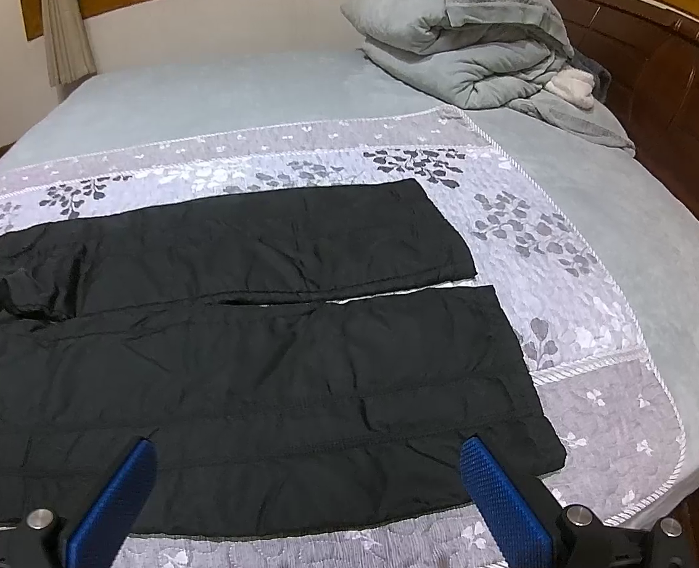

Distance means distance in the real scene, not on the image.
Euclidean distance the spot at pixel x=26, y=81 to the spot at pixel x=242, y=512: 2.586m
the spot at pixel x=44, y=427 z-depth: 0.225m
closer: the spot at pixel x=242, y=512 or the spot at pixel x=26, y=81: The spot at pixel x=242, y=512
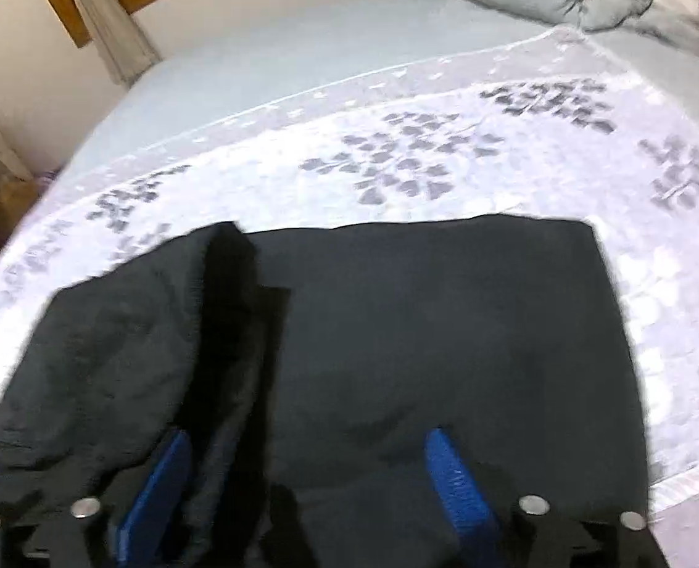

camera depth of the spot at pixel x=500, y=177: 0.300m
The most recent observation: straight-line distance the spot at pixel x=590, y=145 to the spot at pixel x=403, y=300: 0.293m
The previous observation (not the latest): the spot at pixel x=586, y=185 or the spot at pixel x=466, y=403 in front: The spot at pixel x=466, y=403
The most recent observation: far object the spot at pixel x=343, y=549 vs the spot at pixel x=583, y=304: The spot at pixel x=583, y=304
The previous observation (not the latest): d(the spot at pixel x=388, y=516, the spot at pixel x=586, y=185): 0.715m
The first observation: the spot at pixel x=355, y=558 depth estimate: 0.209m
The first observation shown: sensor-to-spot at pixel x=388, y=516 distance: 0.223m
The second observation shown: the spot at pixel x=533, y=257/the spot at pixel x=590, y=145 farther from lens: The spot at pixel x=590, y=145
